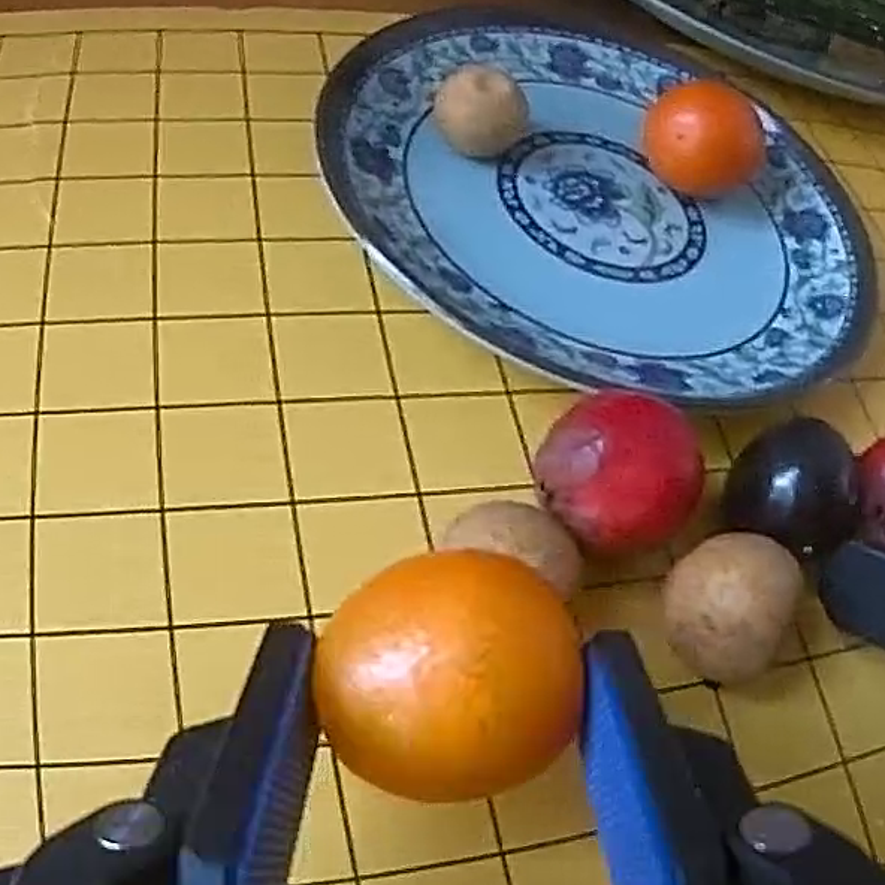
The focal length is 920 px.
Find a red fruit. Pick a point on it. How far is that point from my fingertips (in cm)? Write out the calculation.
Where the fingertips would meet: at (442, 652), depth: about 13.1 cm
Red fruit: at (618, 470), depth: about 15.2 cm
Ahead = object depth - fingertip depth = 15.2 - 13.1 = 2.1 cm
Right of the fingertips: about 2.9 cm
Down from the fingertips: about -2.5 cm
Straight-line distance = sqrt(ahead^2 + right^2 + down^2) = sqrt(2.1^2 + 2.9^2 + (-2.5)^2) = 4.4 cm
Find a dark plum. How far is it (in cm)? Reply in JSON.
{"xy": [794, 485], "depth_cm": 16.2}
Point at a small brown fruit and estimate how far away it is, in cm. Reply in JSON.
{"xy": [480, 111], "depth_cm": 21.5}
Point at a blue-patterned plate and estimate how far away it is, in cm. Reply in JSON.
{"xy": [794, 355], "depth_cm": 20.6}
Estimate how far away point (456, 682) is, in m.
0.106
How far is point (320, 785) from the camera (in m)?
0.136
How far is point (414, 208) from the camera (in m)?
0.212
